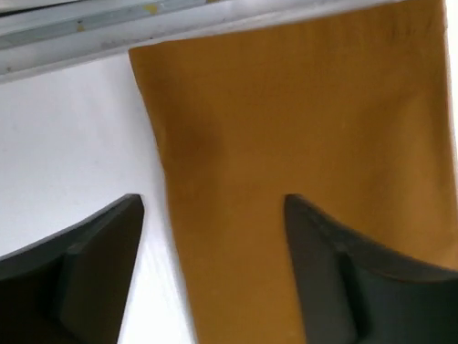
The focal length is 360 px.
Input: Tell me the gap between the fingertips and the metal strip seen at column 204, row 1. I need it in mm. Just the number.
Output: 160
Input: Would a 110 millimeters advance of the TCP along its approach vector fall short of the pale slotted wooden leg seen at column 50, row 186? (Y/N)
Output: Not in view.
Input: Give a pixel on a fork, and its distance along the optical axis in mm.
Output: Not visible.
